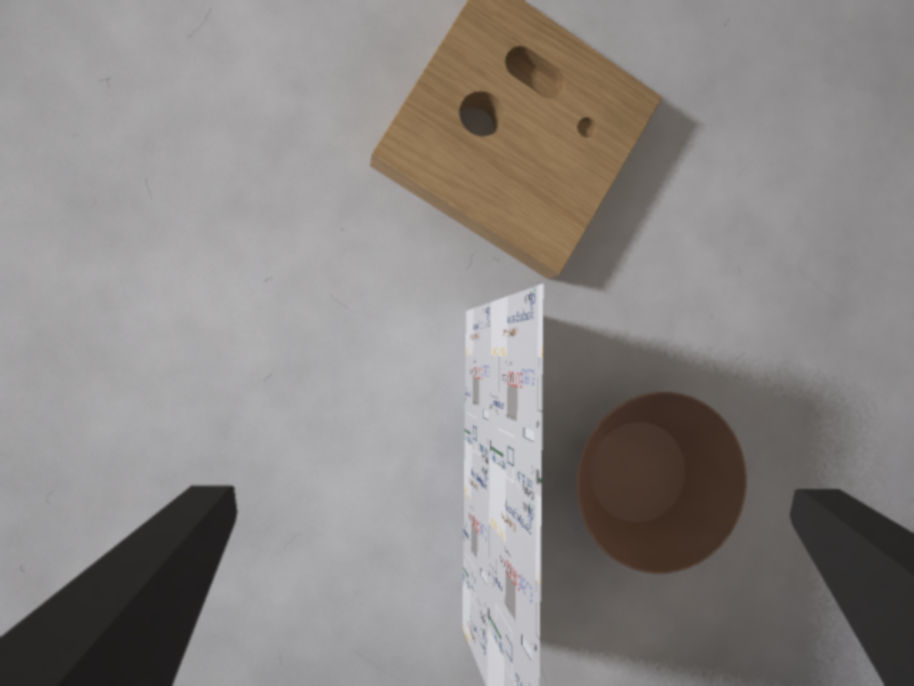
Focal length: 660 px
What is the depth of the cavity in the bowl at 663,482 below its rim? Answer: 2.6 centimetres
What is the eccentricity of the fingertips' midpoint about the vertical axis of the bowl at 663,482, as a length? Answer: 11.7 centimetres
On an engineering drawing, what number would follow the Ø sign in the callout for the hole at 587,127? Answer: 1.0 centimetres
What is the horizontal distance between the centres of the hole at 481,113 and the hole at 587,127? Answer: 5.0 centimetres
